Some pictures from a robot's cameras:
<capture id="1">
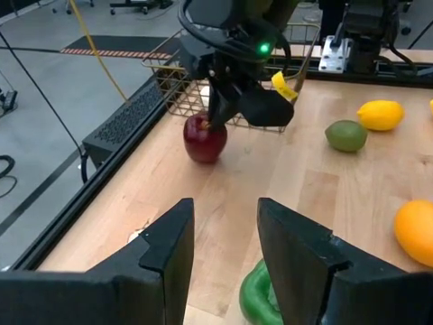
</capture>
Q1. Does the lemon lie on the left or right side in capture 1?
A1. right

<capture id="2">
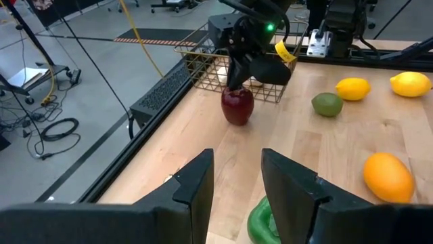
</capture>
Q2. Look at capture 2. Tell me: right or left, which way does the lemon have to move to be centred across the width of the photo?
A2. left

